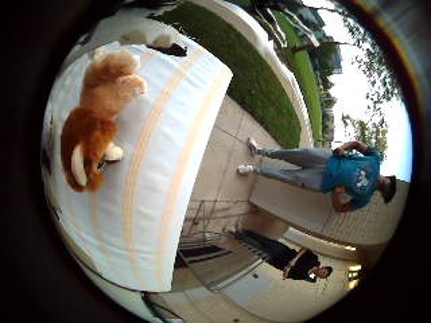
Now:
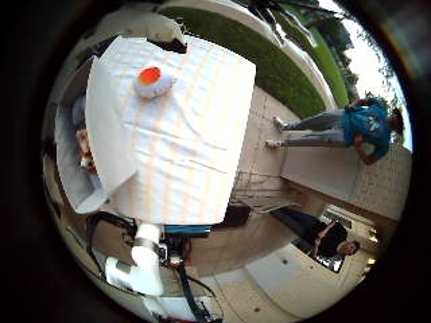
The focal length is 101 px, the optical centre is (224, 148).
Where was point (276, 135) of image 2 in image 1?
[248, 157]
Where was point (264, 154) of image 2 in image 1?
[233, 179]
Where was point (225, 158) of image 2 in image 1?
[153, 256]
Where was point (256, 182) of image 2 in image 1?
[221, 209]
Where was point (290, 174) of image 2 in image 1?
[258, 200]
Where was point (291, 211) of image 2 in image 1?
[259, 237]
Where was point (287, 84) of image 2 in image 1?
[268, 103]
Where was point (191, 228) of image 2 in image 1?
out of view
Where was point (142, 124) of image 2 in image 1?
out of view
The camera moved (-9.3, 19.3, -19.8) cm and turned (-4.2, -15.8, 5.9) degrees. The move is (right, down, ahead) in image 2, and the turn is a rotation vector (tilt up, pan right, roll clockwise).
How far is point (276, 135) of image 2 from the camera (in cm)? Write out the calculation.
Match in image 1: (248, 157)
Lens distortion: too large to triangulate
Estimated depth ≈ 146.7 cm
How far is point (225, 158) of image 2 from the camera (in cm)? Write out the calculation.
Match in image 1: (153, 256)
Lens distortion: too large to triangulate
Estimated depth ≈ 35.1 cm
